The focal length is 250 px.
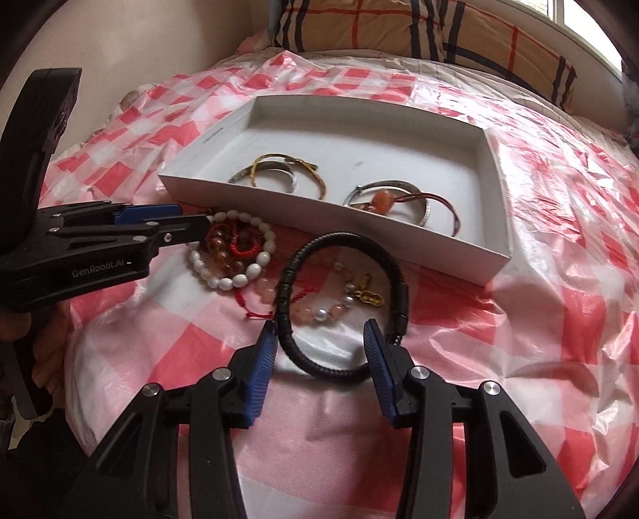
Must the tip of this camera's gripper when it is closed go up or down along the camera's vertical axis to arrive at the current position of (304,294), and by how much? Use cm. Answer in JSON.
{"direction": "up", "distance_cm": 2.1}

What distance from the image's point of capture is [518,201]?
15.7 cm

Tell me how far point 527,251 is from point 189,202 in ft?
0.931

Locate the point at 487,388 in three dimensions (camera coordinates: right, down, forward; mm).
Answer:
(58, 42, 63)

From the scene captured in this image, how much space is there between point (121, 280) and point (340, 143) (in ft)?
0.760

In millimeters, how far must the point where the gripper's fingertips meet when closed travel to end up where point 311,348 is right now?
11

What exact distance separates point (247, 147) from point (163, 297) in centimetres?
19.5

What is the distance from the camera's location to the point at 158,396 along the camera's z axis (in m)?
0.060

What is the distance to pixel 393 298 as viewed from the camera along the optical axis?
13.4cm

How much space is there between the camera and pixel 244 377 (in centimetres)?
7.7

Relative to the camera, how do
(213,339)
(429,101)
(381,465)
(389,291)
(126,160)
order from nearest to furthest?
1. (381,465)
2. (213,339)
3. (389,291)
4. (126,160)
5. (429,101)

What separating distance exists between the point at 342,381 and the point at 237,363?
0.047 metres

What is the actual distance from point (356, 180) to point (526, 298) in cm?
16.3

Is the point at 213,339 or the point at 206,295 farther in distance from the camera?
the point at 206,295

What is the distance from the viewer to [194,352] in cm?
11.2

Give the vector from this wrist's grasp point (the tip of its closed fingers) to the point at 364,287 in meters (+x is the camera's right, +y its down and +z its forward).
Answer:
(0.025, -0.025, 0.016)

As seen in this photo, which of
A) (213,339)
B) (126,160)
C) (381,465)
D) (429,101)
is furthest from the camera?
(429,101)

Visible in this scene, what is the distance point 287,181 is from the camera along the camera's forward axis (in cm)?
20.6

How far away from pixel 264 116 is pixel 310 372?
1.047 ft

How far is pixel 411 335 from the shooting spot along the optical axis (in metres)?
0.124

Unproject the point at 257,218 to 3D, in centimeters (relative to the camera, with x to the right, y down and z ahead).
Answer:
(-4.6, -3.6, 17.2)

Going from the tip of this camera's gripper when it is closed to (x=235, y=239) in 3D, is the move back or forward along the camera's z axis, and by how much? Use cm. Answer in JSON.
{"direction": "forward", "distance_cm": 2.8}

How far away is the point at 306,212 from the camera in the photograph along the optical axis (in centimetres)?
15.5

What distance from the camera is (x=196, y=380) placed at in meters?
0.101

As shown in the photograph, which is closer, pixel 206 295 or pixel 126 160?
pixel 206 295

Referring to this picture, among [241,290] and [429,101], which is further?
[429,101]

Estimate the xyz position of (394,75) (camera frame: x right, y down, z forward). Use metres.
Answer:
(0.180, -0.468, 0.440)
